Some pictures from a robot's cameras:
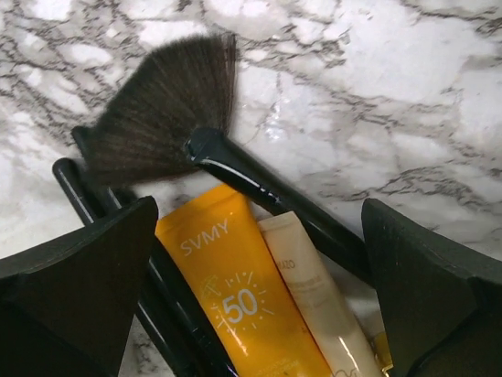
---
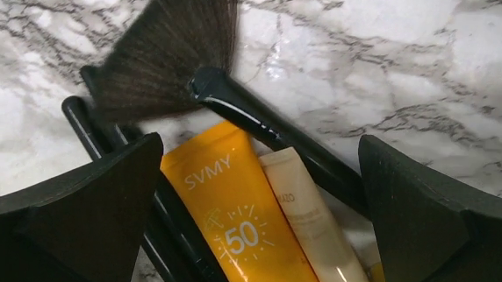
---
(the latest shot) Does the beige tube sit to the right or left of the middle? Right
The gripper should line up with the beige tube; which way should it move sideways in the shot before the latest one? Right
